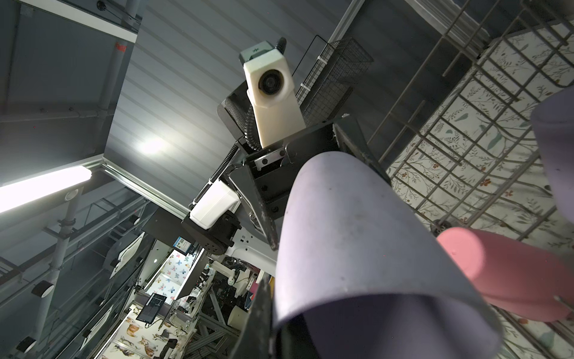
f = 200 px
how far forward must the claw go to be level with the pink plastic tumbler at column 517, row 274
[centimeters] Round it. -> 8 cm.
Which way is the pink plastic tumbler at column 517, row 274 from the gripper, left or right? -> Right.
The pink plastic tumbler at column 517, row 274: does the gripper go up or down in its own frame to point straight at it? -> Down.
